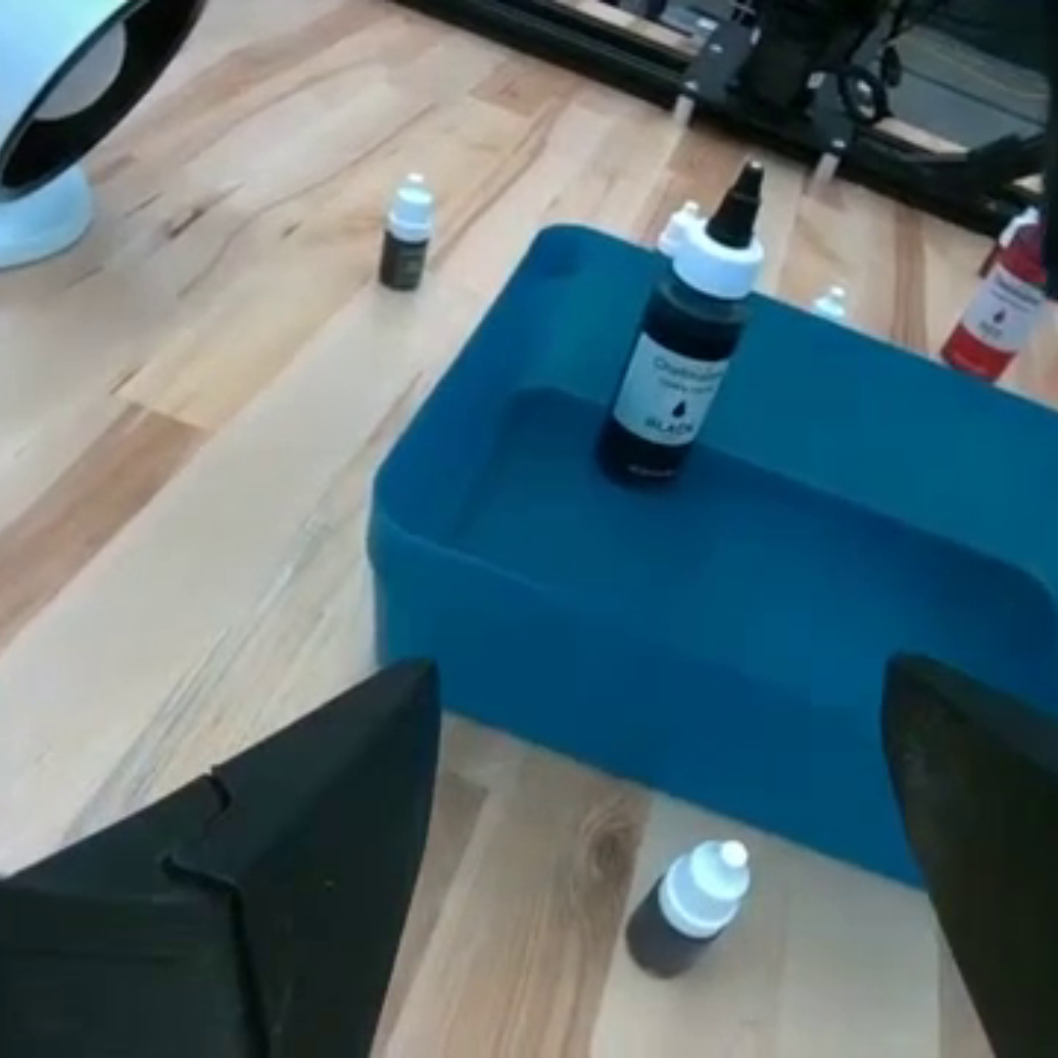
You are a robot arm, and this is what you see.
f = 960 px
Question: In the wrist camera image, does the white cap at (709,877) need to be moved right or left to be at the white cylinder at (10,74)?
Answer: left

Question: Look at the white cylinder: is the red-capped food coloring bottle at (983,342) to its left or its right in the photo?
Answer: right

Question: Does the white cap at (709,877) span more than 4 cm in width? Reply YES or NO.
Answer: NO

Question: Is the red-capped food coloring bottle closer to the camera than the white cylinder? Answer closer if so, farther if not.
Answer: farther

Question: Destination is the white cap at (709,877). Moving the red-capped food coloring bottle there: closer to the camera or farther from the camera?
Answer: closer

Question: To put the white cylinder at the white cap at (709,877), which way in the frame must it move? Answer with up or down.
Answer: down

